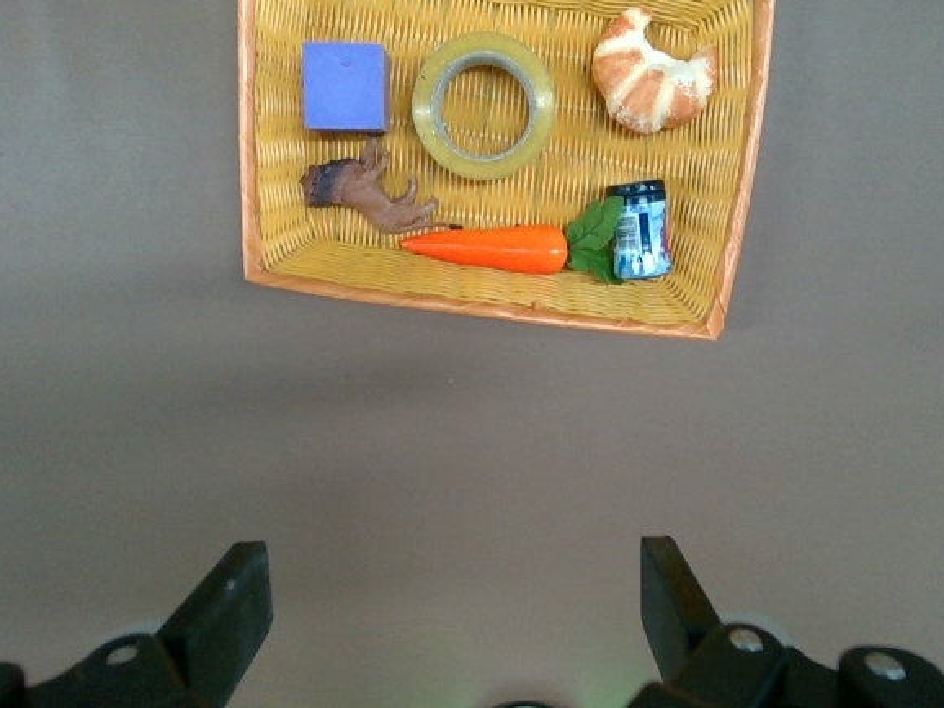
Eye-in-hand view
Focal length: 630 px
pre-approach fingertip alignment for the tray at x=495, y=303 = right 1.2 centimetres; up 3.0 centimetres
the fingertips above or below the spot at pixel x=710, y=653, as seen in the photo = above
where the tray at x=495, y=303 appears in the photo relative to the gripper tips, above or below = above
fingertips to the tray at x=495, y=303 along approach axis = 36.3 centimetres
